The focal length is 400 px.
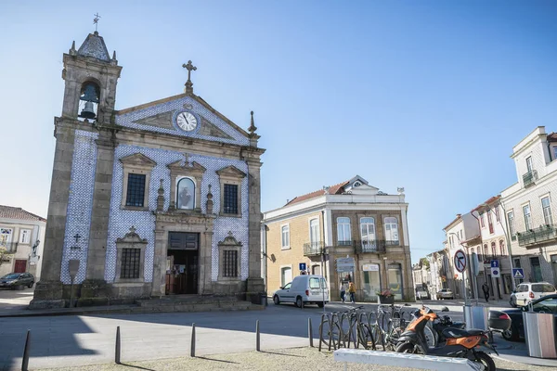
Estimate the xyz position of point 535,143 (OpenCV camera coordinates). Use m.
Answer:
(18.23, -3.00, 28.14)

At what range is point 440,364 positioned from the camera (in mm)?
5227

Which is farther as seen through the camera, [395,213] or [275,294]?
[395,213]

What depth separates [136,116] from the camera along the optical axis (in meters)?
21.0

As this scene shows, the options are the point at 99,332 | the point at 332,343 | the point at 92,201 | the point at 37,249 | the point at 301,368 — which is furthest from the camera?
the point at 37,249

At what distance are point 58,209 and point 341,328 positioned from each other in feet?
49.8

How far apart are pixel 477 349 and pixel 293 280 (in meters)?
15.0

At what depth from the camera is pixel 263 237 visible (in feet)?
124

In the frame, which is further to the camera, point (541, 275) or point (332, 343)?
point (541, 275)

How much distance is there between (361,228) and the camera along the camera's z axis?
3083 cm

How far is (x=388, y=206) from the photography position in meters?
31.4

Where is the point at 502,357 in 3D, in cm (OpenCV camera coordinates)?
(468, 359, 827)

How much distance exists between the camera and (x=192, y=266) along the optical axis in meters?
21.4

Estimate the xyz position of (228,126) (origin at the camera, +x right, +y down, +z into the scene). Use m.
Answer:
(-2.94, -3.49, 23.48)

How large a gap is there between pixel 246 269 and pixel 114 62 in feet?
43.5

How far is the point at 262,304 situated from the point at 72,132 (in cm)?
1284

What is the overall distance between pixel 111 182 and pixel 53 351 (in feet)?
40.9

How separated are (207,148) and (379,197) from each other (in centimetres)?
1556

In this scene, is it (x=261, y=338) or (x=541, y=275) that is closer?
(x=261, y=338)

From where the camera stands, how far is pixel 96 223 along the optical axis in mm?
18766

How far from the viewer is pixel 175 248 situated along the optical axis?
20.5 metres

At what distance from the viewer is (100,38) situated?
71.8 feet

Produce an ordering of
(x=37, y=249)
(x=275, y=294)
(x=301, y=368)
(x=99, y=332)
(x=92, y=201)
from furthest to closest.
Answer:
(x=37, y=249), (x=275, y=294), (x=92, y=201), (x=99, y=332), (x=301, y=368)
